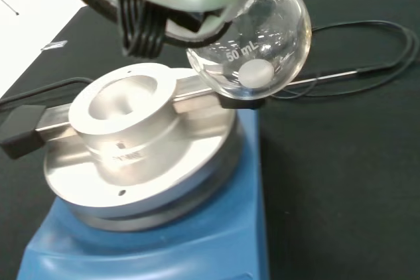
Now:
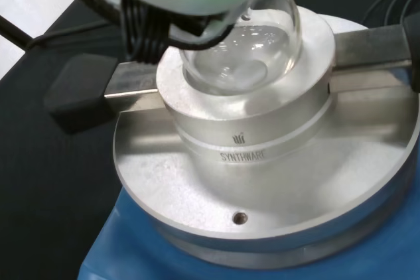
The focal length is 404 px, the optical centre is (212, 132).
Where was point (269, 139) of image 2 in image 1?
[140, 143]
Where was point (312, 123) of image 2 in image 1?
[168, 131]
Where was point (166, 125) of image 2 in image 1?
[80, 146]
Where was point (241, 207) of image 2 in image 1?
[124, 186]
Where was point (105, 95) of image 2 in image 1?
[36, 129]
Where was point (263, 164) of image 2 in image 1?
[140, 161]
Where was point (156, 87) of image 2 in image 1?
[68, 120]
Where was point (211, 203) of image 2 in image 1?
[106, 187]
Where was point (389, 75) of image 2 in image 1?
[206, 99]
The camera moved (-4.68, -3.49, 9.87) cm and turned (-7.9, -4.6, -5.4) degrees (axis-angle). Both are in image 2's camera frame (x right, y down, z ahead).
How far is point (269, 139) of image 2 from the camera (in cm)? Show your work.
Match in image 1: (140, 143)
Lens distortion: small
Without the rotation = (140, 143) rotated by (7.9, 4.6, 5.4) degrees = (175, 82)
Parallax in x = 175 - 269 = -94 px
Pixels from centre = 175 - 212 = -37 px
Depth = (focal length × move right - pixels from centre × move ahead) / parallax = (404 × (-4.68) - (-37) × 9.87) / (-94) = (-1890.72 - (-365.19)) / (-94) = -1525.53 / (-94) = 16.2 cm
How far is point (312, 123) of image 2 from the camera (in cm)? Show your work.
Match in image 1: (168, 131)
Lens distortion: small
Without the rotation = (168, 131) rotated by (7.9, 4.6, 5.4) degrees = (203, 72)
Parallax in x = 203 - 312 = -109 px
Pixels from centre = 203 - 212 = -9 px
Depth = (focal length × move right - pixels from centre × move ahead) / parallax = (404 × (-4.68) - (-9) × 9.87) / (-109) = (-1890.72 - (-88.83)) / (-109) = -1801.89 / (-109) = 16.5 cm
